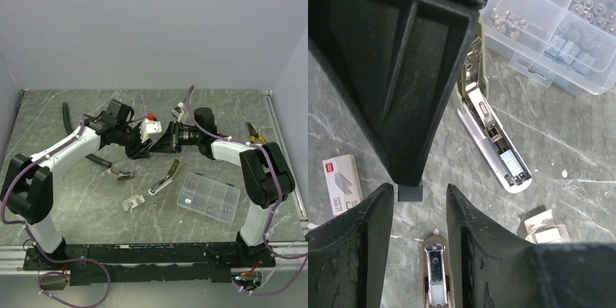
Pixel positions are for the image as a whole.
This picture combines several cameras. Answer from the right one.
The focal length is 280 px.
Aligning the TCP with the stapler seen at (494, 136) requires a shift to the right.
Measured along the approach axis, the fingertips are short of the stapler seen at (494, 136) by 9 cm.
